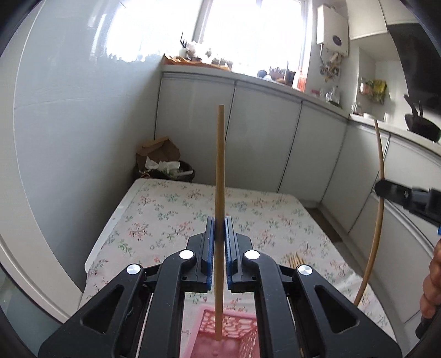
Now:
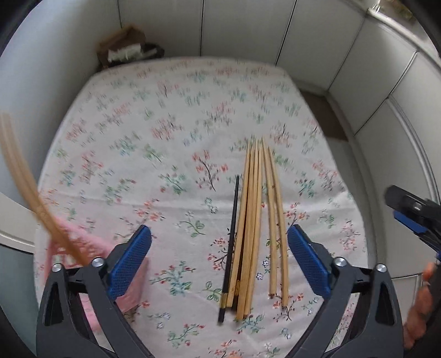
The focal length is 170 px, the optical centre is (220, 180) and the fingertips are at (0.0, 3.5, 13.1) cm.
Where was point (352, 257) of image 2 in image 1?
[368, 308]
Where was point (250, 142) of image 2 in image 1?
[290, 257]
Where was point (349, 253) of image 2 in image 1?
[366, 306]
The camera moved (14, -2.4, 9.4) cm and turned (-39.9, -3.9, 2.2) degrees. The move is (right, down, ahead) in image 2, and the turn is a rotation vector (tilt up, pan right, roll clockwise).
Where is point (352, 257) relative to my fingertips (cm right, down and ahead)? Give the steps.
In image 1: (368, 308)
Lens distortion: too large to triangulate
Estimated depth ~ 19.5 cm
Right of the camera ~ 21.9 cm
Down from the camera ~ 12.7 cm
From the fingertips = (right, down, depth) - fingertips = (21.9, 12.7, 19.5) - (0.0, 3.5, 13.1) = (21.9, 9.2, 6.4) cm
Is that point where the fingertips would close? no
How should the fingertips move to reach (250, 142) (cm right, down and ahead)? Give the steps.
In image 1: (290, 257)
Lens distortion: too large to triangulate
Estimated depth ~ 27.1 cm
Right of the camera ~ 4.9 cm
Down from the camera ~ -6.2 cm
From the fingertips = (right, down, depth) - fingertips = (4.9, -6.2, 27.1) - (0.0, 3.5, 13.1) = (4.9, -9.7, 14.0) cm
Is that point where the fingertips would close? no
